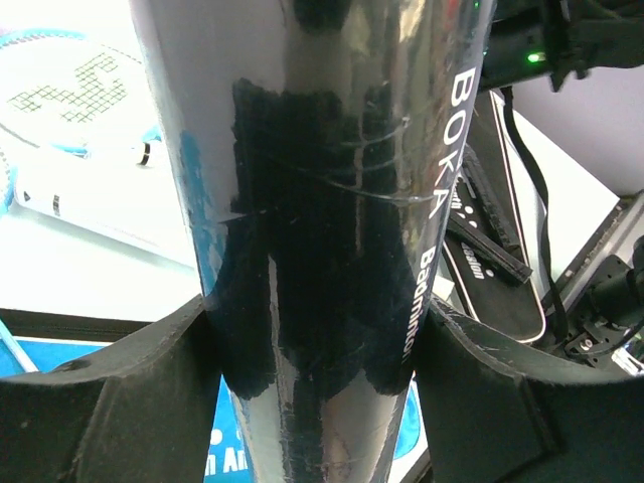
From where the camera stands, is the point at (182, 401) or the point at (112, 119) closer? Tell me briefly.
Closer: the point at (182, 401)
At what distance from the camera does the point at (113, 196) appear (centimetres)? Tell me briefly.
38.0 cm from the camera.
Tell me how far it is between the point at (437, 103) and the point at (113, 196). Report lengths in centimetres. Tell me briefly.
They're about 38.8 cm apart.
Compute the depth of the point at (449, 197) in camera coordinates. Report lengths in centimetres. Tell me briefly.
Approximately 8.2 cm.
What's the spatial distance between the point at (182, 401) and the point at (112, 119) (centimetres)? Tell me briefly.
About 49.8 cm, straight-line.
How far away from the viewer does the point at (228, 348) sit (centimetres)? Tell me briefly.
That's 10.2 cm.
Is the point at (261, 374) less than 20 cm away from where the picture was taken?
Yes
In this picture, how far from the camera is the point at (437, 103) (centimetres)? Tell me briefly.
That's 6.4 cm.
